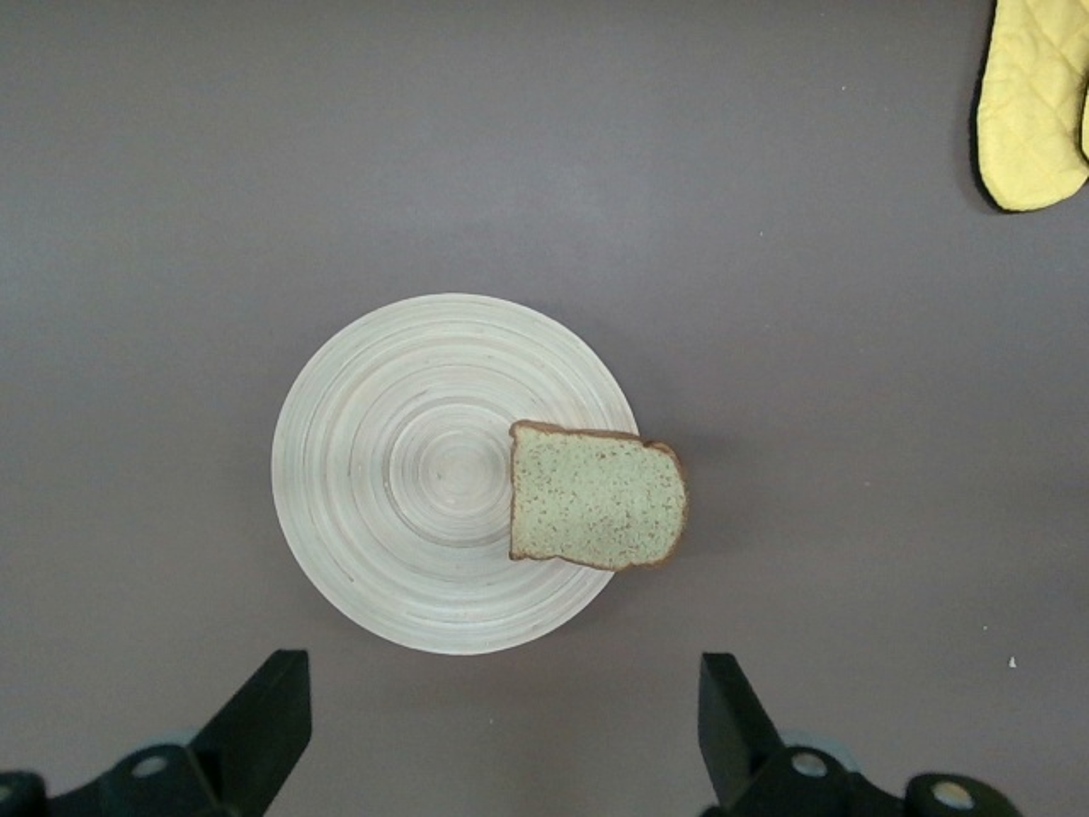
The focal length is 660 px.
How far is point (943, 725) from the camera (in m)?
0.608
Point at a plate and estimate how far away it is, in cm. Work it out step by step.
Pixel: (392, 446)
Edge pixels: (418, 647), (480, 297)
Span in pixels = √((480 − 418)² + (647 − 297)²) = 355 px
Actual span ≈ 29.5 cm
Distance from the camera = focal length × actual span / span in pixels = 660 × 29.5 / 355 = 54.8 cm
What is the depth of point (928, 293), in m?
0.546
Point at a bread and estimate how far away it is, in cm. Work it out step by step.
Pixel: (599, 501)
Edge pixels: (514, 489), (686, 509)
Span in pixels = √((686 − 514)² + (509 − 489)²) = 173 px
Actual span ≈ 13.7 cm
Distance from the camera = focal length × actual span / span in pixels = 660 × 13.7 / 173 = 52.3 cm
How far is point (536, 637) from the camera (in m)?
0.548
